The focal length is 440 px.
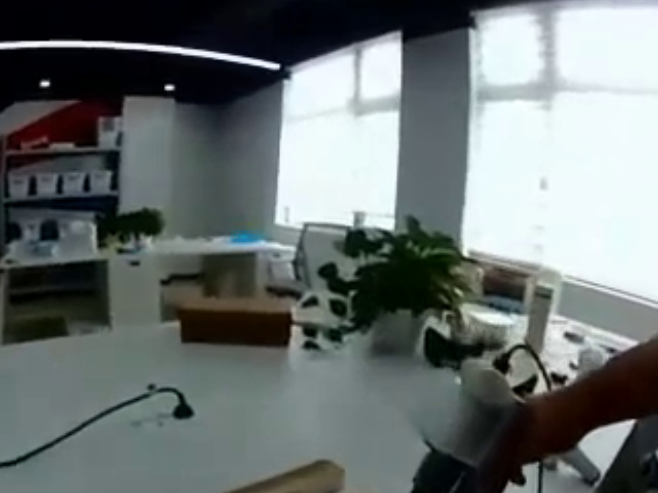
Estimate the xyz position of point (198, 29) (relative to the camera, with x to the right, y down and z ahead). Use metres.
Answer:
(-1.375, -2.514, 4.322)

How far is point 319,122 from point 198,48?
1.582 m

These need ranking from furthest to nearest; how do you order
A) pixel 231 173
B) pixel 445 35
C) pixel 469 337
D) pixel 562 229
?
pixel 231 173 > pixel 445 35 > pixel 562 229 > pixel 469 337

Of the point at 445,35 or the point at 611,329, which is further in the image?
the point at 445,35

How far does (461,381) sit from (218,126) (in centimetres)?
672.3

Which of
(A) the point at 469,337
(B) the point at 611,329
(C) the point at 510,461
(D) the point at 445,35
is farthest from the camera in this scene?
(D) the point at 445,35

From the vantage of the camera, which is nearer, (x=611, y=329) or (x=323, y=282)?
(x=323, y=282)

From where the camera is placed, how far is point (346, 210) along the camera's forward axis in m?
4.249

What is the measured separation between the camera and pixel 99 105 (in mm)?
5388

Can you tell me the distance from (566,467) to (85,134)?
6352mm

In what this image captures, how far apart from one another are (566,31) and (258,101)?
4.121 meters

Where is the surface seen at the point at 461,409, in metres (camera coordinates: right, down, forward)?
(0.095, 0.111, 0.281)

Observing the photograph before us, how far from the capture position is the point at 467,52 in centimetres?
301.5

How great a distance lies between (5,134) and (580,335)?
648.2cm

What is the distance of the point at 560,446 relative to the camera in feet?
0.986

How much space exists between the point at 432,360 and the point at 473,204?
7.190ft

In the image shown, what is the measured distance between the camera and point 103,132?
17.628 ft

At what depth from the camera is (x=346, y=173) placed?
13.989 feet

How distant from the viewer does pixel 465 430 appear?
0.279 meters

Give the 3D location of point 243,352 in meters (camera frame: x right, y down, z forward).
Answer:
(-0.217, 0.265, 1.063)

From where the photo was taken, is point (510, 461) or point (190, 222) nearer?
point (510, 461)

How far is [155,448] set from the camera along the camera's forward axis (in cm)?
58.2

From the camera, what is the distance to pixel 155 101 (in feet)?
18.918
